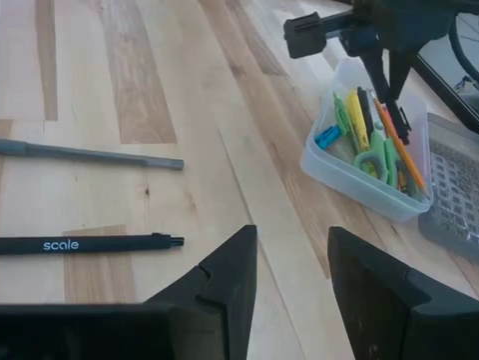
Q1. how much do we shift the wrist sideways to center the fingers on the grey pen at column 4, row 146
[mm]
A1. 189 millimeters to the left

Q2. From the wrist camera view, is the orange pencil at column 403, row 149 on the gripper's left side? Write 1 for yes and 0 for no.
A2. 0

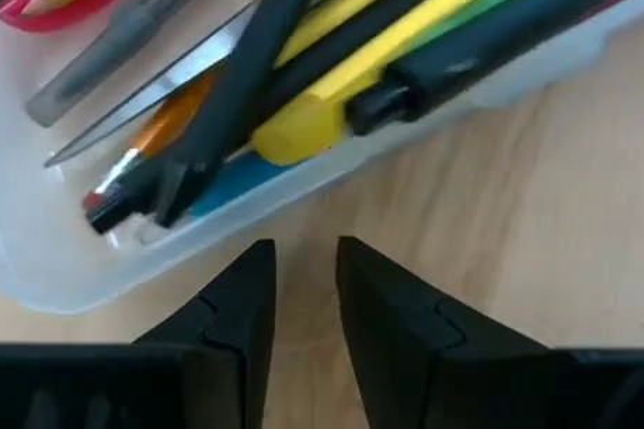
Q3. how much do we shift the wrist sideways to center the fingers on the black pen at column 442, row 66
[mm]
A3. 22 millimeters to the right

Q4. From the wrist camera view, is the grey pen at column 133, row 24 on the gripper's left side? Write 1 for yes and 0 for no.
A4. 1

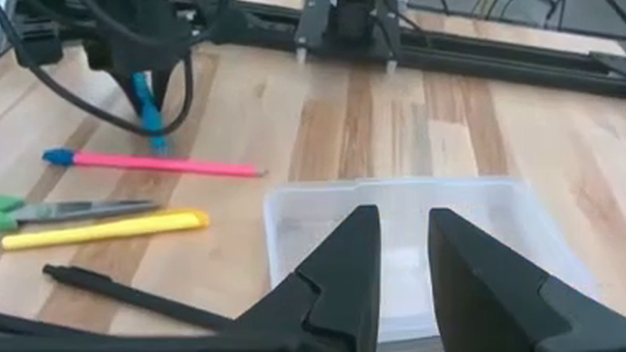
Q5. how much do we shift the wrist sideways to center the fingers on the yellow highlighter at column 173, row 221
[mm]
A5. 146 millimeters to the left

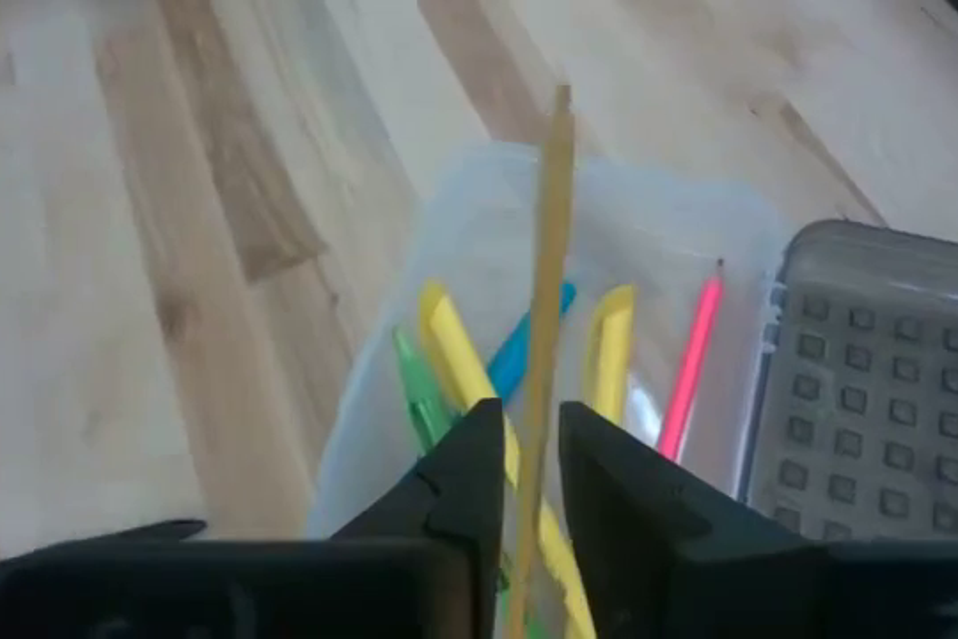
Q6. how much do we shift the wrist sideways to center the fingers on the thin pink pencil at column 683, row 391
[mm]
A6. 68 millimeters to the right

